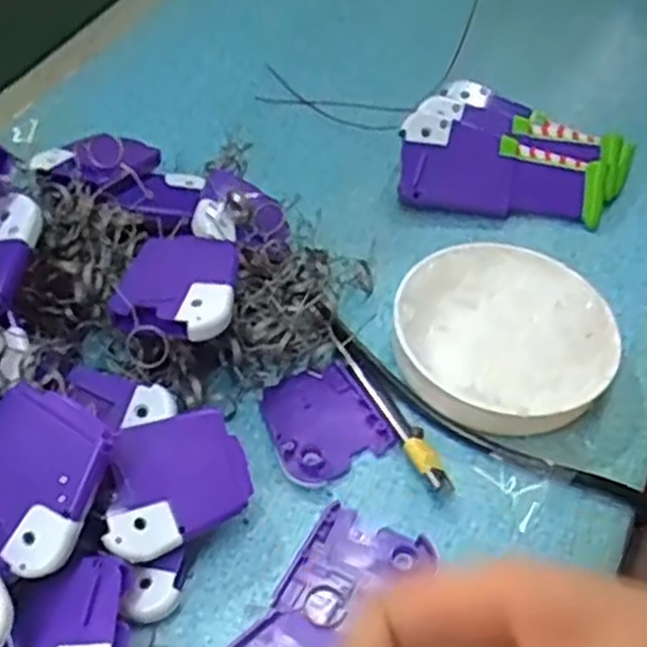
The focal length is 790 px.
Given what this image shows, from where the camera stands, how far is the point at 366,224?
18.19 inches

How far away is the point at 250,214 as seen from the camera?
41.1 cm

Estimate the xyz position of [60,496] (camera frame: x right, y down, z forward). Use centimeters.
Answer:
(-9.6, 6.3, 28.1)

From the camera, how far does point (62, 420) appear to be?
0.29 metres

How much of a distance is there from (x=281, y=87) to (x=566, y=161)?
18.8cm

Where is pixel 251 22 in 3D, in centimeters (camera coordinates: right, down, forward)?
(-5.0, -20.3, 57.0)

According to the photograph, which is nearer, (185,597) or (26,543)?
(26,543)

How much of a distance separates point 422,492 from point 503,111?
0.25 meters

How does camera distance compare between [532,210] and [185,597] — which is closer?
[185,597]

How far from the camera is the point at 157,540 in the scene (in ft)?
0.99

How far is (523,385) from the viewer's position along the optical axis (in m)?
0.38

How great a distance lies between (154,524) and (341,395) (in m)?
0.12

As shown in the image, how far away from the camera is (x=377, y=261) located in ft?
1.46

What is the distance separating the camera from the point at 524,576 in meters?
0.23

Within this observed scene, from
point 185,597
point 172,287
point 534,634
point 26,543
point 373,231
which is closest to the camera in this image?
point 534,634

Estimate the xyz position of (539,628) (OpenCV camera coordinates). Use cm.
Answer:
(6.2, 8.8, 22.1)

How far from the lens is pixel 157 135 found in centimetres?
49.8

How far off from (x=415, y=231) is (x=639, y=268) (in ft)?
0.42

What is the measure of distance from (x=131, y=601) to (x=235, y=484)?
0.06 meters

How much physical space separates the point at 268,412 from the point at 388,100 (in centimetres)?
25.1

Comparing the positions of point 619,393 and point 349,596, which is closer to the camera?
point 349,596

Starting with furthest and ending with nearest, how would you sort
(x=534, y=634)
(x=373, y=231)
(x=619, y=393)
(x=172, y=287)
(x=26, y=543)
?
(x=373, y=231)
(x=619, y=393)
(x=172, y=287)
(x=26, y=543)
(x=534, y=634)

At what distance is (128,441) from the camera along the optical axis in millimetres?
315
